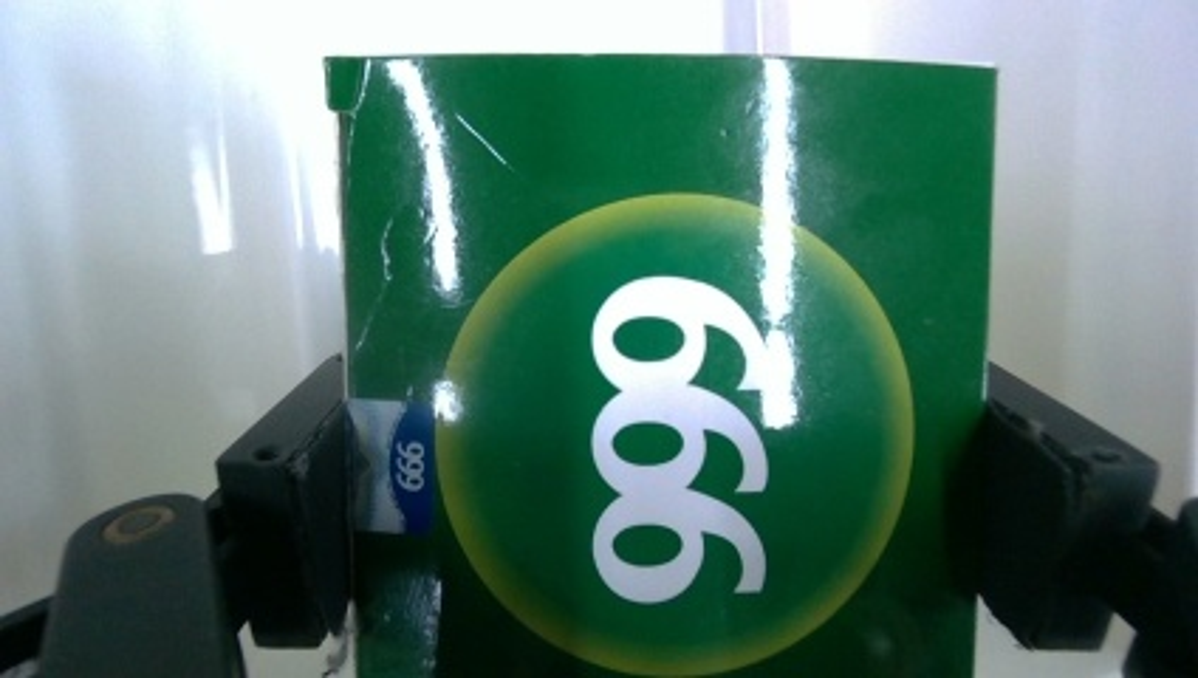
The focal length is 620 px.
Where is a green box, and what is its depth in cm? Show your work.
Location: (668, 238)
Edge pixels: (348, 367), (981, 367)
Apparent span = 981 - 348 = 633 px
True span ≈ 7.7 cm
Distance from the camera = focal length * true span / apparent span = 620 * 7.7 / 633 = 7.5 cm
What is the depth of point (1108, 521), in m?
0.06
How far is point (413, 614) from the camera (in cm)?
7.6
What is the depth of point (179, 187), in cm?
17.6
